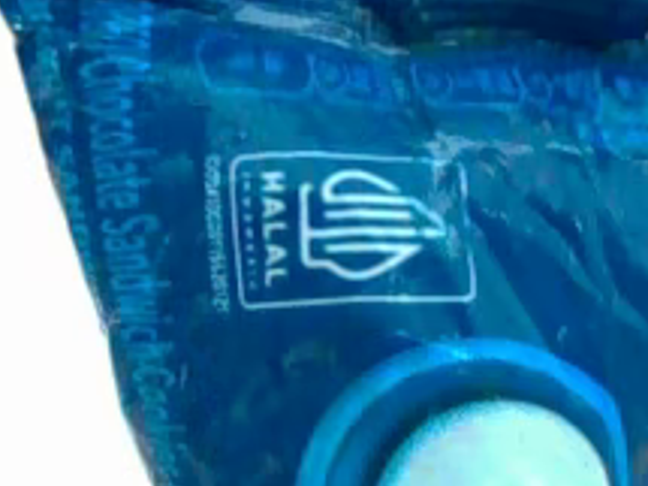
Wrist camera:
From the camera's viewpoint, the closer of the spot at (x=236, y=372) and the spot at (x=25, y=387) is the spot at (x=236, y=372).
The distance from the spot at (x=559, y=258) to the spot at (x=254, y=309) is 2 cm.
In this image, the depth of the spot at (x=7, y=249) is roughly 12 cm.
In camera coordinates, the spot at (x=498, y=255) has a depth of 7 cm.
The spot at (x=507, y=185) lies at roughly 7 cm from the camera.
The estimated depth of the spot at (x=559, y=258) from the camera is 7 cm.
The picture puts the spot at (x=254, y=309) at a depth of 7 cm.
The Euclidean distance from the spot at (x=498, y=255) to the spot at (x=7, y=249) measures 7 cm.
